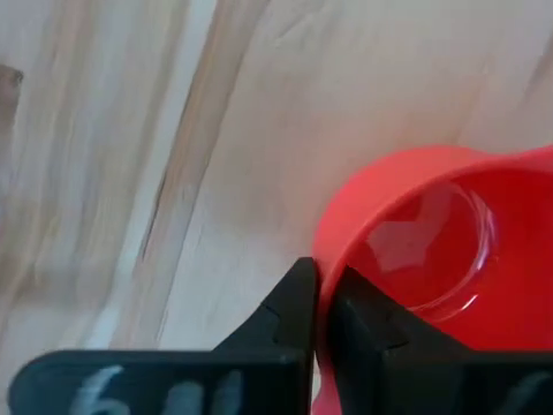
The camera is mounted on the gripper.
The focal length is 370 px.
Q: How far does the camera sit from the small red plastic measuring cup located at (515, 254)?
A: Roughly 5.0 in from the viewpoint.
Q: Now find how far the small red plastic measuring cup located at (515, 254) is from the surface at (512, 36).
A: Close to 2.9 in.
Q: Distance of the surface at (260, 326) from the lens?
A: 2.6 in or so.
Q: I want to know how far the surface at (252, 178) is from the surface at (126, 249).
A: roughly 2.0 in
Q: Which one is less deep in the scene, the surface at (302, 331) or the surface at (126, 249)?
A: The surface at (302, 331) is nearer the lens.
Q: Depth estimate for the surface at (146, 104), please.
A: About 4.6 in.
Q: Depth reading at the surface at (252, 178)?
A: Its depth is about 5.0 in.
